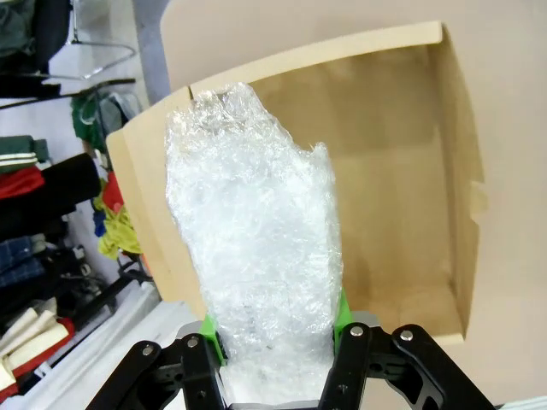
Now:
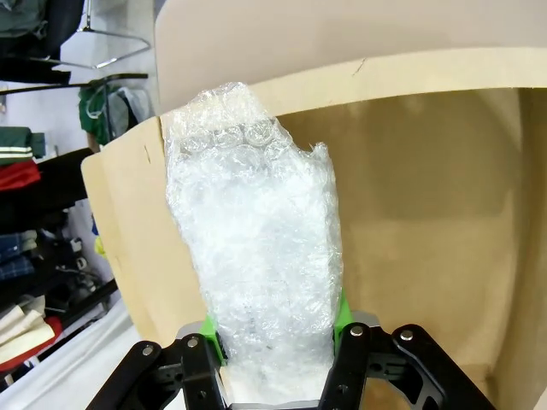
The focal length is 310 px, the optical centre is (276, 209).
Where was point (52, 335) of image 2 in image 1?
[66, 334]
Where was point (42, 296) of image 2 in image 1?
[53, 298]
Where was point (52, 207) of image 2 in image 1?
[57, 211]
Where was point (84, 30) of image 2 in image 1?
[72, 42]
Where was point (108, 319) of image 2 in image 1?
[118, 318]
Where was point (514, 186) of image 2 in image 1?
[430, 106]
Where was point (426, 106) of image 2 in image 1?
[355, 59]
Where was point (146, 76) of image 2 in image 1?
[134, 81]
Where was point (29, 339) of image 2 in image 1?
[44, 340]
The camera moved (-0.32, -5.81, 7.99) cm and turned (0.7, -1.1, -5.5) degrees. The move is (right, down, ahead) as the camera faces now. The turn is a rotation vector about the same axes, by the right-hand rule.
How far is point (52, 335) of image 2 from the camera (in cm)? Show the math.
Match in image 1: (66, 334)
Lens distortion: too large to triangulate
Depth ~ 94.6 cm
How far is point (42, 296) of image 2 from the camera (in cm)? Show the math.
Match in image 1: (53, 298)
Lens distortion: too large to triangulate
Depth ~ 101.0 cm
